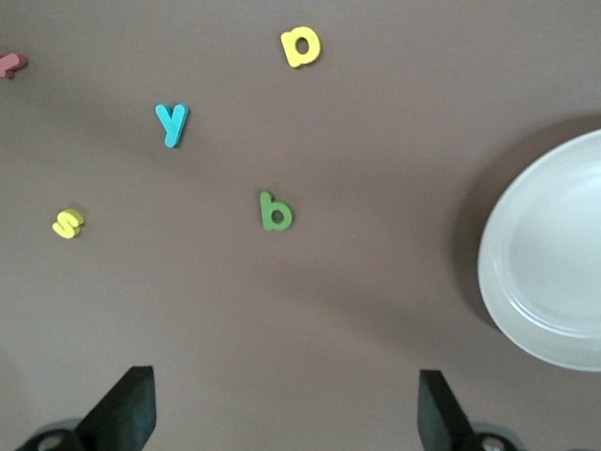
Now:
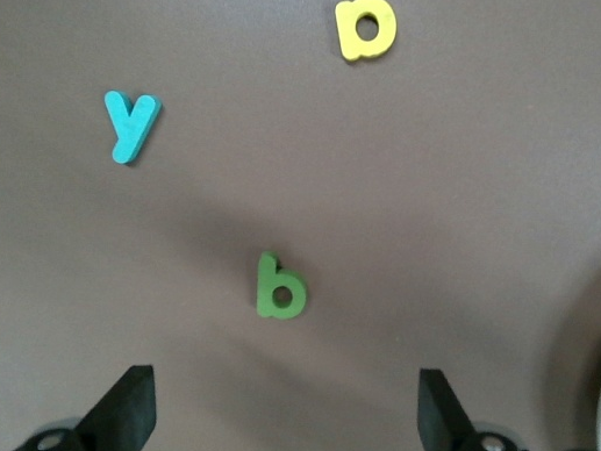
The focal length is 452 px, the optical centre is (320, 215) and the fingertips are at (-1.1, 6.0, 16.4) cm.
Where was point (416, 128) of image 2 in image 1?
[343, 103]
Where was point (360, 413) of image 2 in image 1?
[336, 285]
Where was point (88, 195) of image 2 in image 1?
[154, 169]
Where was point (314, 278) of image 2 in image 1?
[296, 202]
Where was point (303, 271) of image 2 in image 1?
[289, 199]
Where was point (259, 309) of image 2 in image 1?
[265, 226]
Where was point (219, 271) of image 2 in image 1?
[237, 205]
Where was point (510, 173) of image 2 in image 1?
[409, 122]
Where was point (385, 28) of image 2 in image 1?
[313, 45]
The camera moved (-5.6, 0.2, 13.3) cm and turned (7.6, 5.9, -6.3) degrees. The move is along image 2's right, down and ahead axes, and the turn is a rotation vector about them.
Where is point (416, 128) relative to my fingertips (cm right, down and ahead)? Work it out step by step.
Same point in image 1: (343, 103)
Lens distortion: small
Without the rotation = (343, 103) rotated by (-7.6, -5.9, 6.3) degrees = (305, 166)
Parallax in x = 305 − 416 = -111 px
Pixels from centre = 305 − 320 = -15 px
Depth = (focal length × move right − pixels from centre × move ahead) / parallax = (452 × (-5.6) − (-15) × 13.3) / (-111) = (-2531.2 − (-199.5)) / (-111) = -2331.7 / (-111) = 21.0 cm
Right of the camera = (x − centre x) × depth / focal length = (416 − 320) × 21.0 / 452 = 4.5 cm
Down from the camera = (y − centre y) × depth / focal length = (128 − 215) × 21.0 / 452 = -4.0 cm
Offset = (right, down, depth) − fingertips = (4.5, -4.0, 21.0) − (-1.1, 6.0, 16.4) = (5.6, -10.0, 4.6) cm
Between the fingers? no
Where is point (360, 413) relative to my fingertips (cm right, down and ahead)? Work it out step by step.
Same point in image 1: (336, 285)
Lens distortion: small
Without the rotation = (336, 285) rotated by (-7.6, -5.9, 6.3) degrees = (278, 347)
Parallax in x = 278 − 360 = -82 px
Pixels from centre = 278 − 320 = -42 px
Depth = (focal length × move right − pixels from centre × move ahead) / parallax = (452 × (-5.6) − (-42) × 13.3) / (-82) = (-2531.2 − (-558.6)) / (-82) = -1972.6 / (-82) = 24.1 cm
Right of the camera = (x − centre x) × depth / focal length = (360 − 320) × 24.1 / 452 = 2.1 cm
Down from the camera = (y − centre y) × depth / focal length = (413 − 215) × 24.1 / 452 = 10.6 cm
Offset = (right, down, depth) − fingertips = (2.1, 10.6, 24.1) − (-1.1, 6.0, 16.4) = (3.2, 4.6, 7.7) cm
Between the fingers? no
